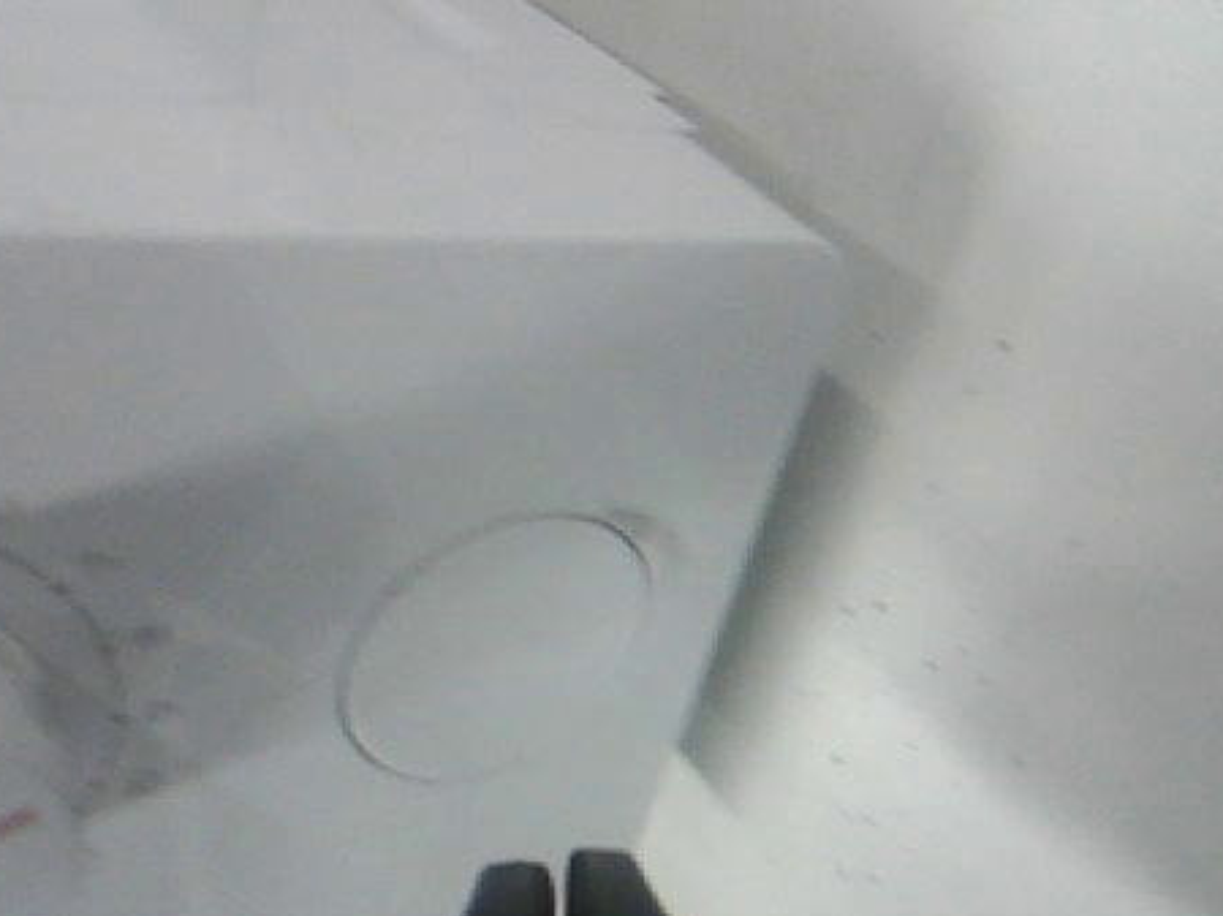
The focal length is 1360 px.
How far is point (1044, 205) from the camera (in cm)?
12.6
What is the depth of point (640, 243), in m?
0.117
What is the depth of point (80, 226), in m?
0.096
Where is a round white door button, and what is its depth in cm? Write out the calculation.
Location: (495, 645)
Edges: (375, 763), (621, 533)
Size in pixels = sqrt((621 - 375)^2 + (763 - 533)^2) = 337 px
Actual size ≈ 3.5 cm
Depth = focal length * actual size / size in pixels = 1360 * 3.5 / 337 = 14.1 cm
